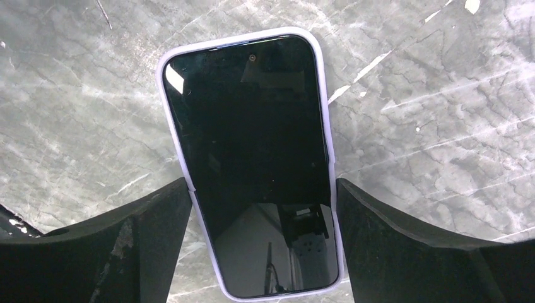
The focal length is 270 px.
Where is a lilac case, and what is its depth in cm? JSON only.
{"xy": [284, 31], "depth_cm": 12.2}
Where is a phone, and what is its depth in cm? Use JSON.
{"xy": [242, 82], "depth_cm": 12.7}
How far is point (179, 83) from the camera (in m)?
0.13
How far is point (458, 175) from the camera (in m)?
0.15
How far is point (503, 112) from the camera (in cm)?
14.2
